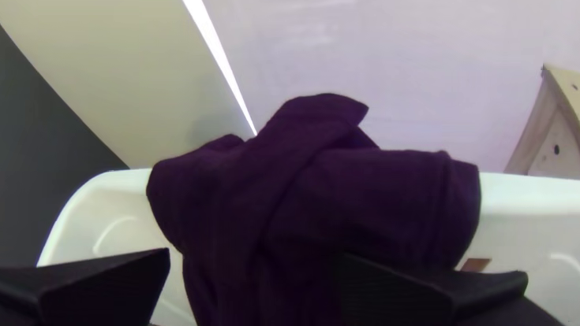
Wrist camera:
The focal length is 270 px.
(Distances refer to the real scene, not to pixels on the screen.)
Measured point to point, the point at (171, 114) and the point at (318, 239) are 51.4 cm apart.
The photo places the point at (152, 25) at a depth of 34.9 cm.
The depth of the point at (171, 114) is 52.5 cm.
